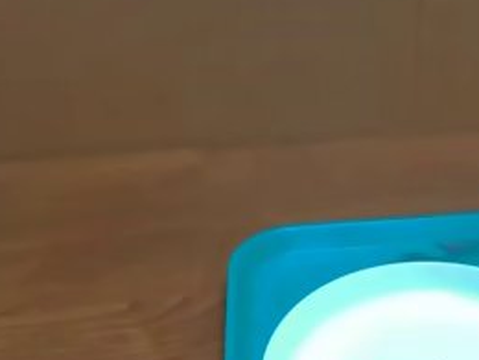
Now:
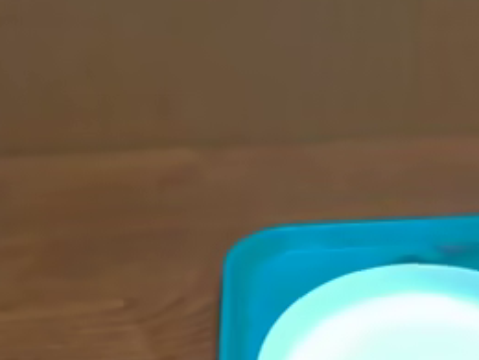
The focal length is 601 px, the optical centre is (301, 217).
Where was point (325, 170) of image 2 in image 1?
[328, 169]
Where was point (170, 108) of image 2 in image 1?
[172, 109]
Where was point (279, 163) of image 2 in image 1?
[281, 163]
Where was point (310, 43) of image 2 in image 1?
[311, 42]
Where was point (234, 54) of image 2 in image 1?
[235, 55]
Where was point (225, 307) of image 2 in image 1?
[230, 308]
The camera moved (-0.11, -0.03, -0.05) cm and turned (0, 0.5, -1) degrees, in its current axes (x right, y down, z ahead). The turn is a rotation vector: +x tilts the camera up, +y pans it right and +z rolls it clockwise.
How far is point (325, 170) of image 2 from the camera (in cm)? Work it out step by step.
In image 1: (328, 169)
Lens distortion: small
With the camera's turn undone = (328, 169) rotated by (0, -0.5, 1) degrees = (324, 169)
Shift in x = 324 − 325 = -1 px, too small to triangulate
Depth ≈ 55.6 cm
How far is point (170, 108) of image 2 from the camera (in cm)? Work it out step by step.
In image 1: (172, 109)
Lens distortion: small
With the camera's turn undone = (172, 109) rotated by (0, -0.5, 1) degrees = (168, 107)
Shift in x = 168 − 170 = -2 px, too small to triangulate
Depth ≈ 60.2 cm
